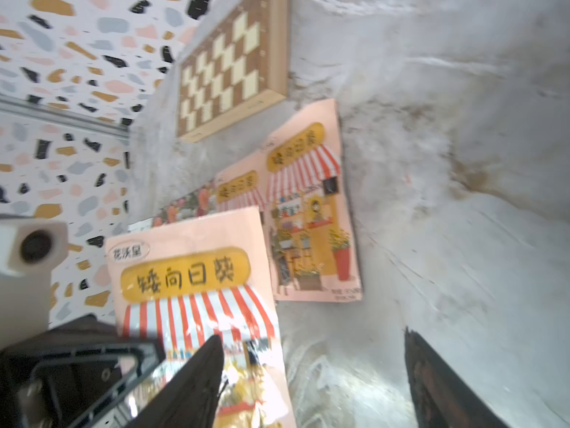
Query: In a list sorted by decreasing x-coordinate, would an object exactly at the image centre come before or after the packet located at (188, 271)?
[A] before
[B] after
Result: [A]
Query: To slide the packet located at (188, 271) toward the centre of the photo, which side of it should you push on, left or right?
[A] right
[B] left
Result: [B]
